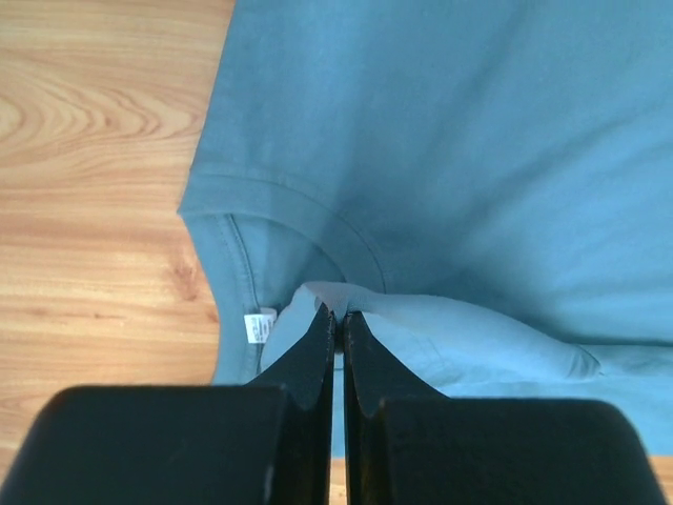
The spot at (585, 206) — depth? Approximately 9.4 inches
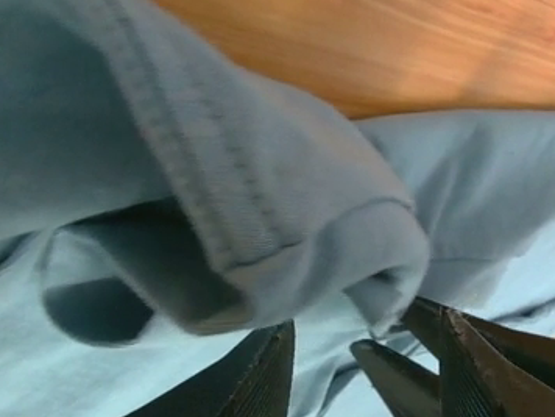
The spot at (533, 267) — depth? Approximately 15.1 inches
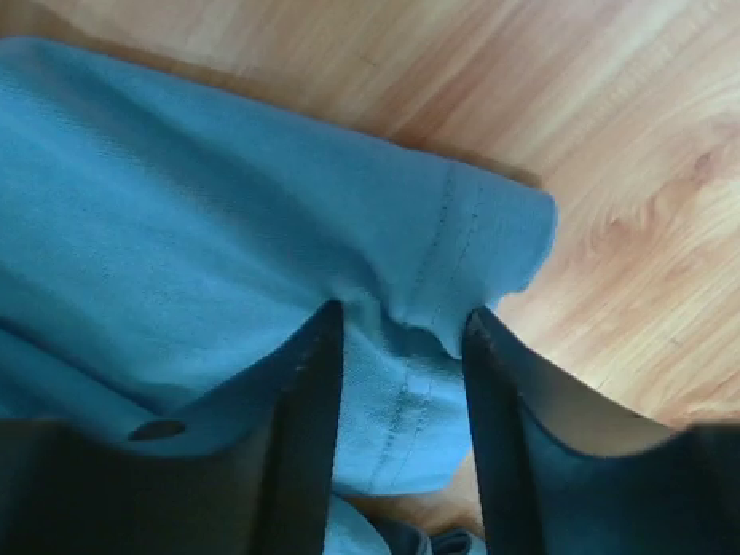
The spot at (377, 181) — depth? Approximately 4.9 inches
